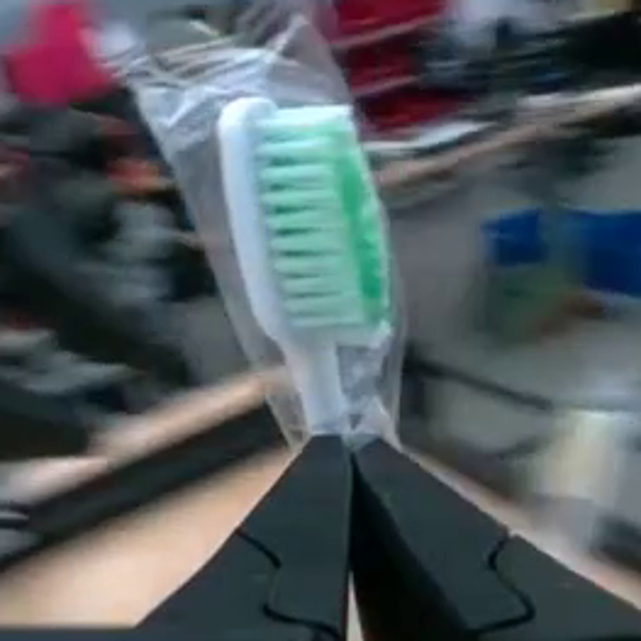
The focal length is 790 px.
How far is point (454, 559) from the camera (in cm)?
6.9
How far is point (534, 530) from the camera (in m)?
0.465
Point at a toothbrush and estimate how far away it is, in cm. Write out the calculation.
Pixel: (308, 242)
Opposite edges: (243, 274), (387, 248)
Size in the image = √((387 - 243)² + (274 - 248)²) = 146 px
Actual size ≈ 2.1 cm
Depth = focal length × actual size / size in the image = 790 × 2.1 / 146 = 11.4 cm
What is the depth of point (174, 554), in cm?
54.5
